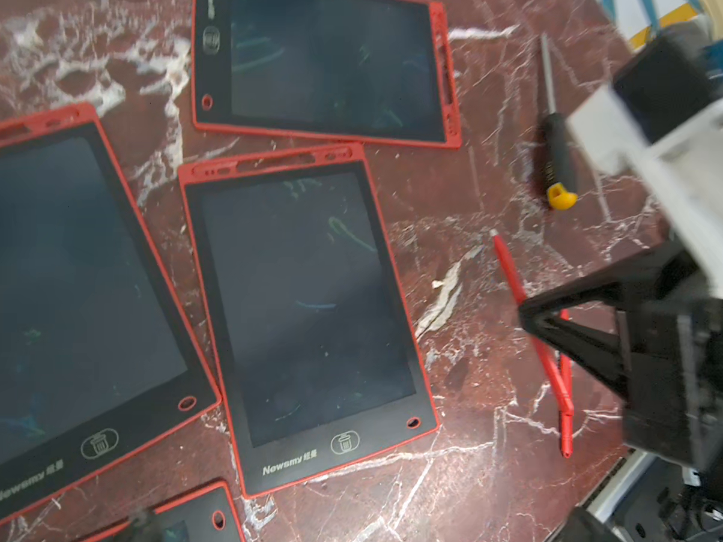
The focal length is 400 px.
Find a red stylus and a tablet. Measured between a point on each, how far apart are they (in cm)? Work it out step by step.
Red stylus: at (556, 373), depth ≈ 32.9 cm
Tablet: at (320, 363), depth ≈ 28.9 cm
Difference across the image ≈ 18.9 cm
Depth difference = 32.9 − 28.9 = 4.0 cm
Total distance = √(difference across the image² + depth difference²) = √(18.9² + 4.0²) = 19.3 cm
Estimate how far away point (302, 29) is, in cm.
34.5
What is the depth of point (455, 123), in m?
0.364
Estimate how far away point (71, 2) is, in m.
0.303
